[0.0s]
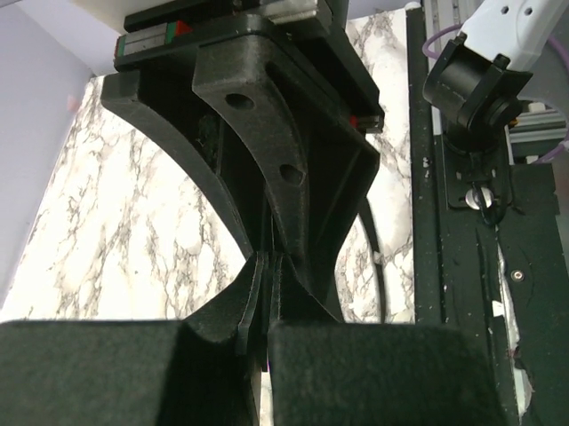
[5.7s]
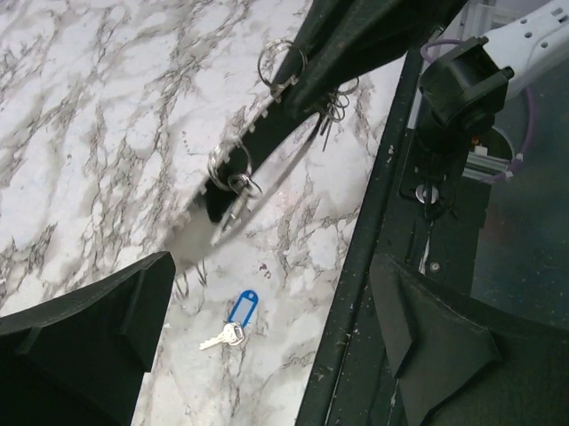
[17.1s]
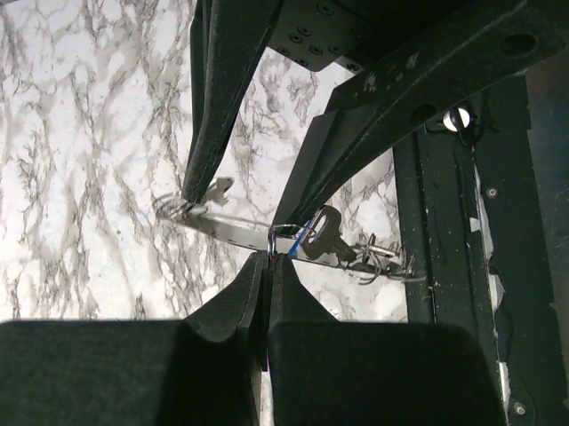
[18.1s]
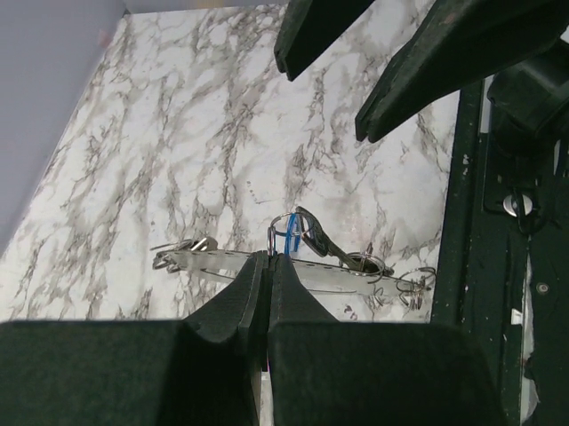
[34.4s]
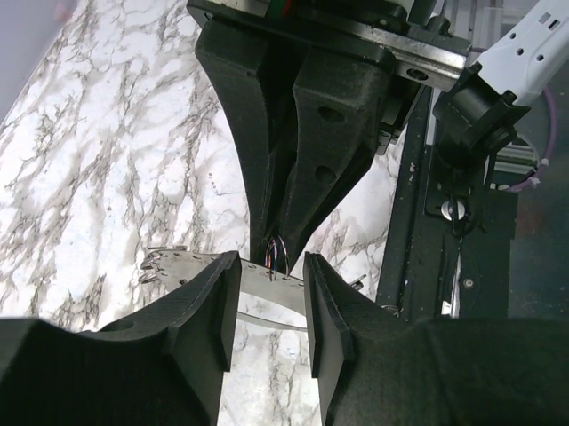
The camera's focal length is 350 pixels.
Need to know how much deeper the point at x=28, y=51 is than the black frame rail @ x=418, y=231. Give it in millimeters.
197
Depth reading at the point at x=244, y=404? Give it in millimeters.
417
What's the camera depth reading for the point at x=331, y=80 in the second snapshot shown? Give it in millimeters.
171
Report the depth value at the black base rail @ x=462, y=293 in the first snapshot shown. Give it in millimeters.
392
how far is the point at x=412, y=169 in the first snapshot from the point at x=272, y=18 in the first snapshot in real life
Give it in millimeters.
414
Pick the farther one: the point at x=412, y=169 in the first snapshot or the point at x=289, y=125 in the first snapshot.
point at x=412, y=169 in the first snapshot
